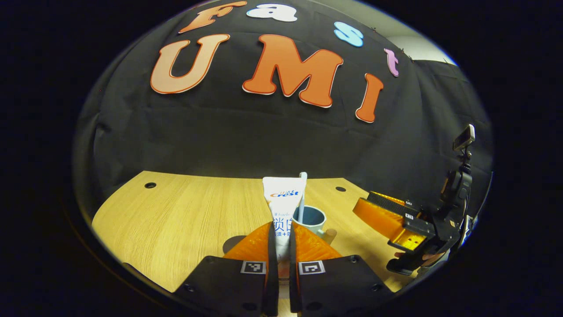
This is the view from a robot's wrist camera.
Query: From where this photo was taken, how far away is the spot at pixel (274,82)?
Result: 46.7 cm.
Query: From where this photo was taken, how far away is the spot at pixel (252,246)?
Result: 8.4 cm.
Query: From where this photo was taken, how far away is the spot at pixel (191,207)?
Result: 40.4 cm.
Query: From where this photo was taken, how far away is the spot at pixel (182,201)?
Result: 41.4 cm.
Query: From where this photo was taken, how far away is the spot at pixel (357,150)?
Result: 74.4 cm.
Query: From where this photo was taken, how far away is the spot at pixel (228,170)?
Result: 63.6 cm.
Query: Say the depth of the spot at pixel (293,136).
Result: 61.7 cm.
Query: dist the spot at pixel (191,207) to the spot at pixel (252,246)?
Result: 46.0 cm.
